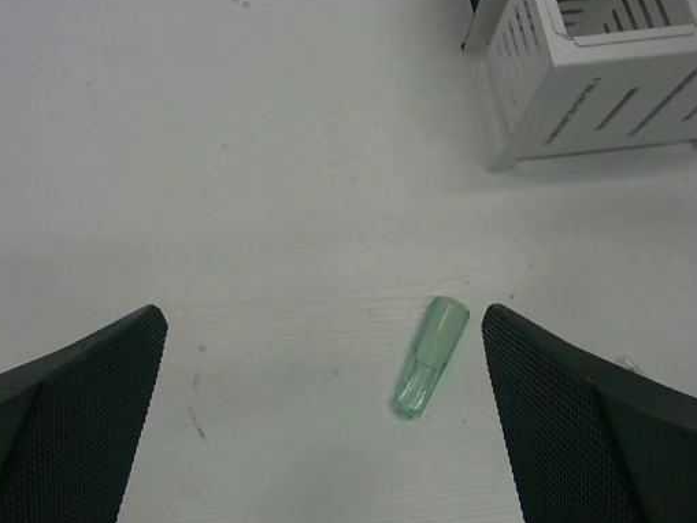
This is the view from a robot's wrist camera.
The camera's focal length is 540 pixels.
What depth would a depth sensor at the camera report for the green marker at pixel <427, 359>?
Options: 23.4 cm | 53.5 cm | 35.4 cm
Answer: 35.4 cm
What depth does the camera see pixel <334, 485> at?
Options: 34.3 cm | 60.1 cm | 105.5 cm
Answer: 34.3 cm
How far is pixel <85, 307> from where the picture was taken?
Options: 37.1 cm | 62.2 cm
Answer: 37.1 cm
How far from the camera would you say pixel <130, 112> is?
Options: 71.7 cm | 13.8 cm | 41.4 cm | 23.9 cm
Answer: 41.4 cm
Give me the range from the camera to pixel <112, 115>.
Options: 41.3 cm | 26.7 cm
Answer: 41.3 cm
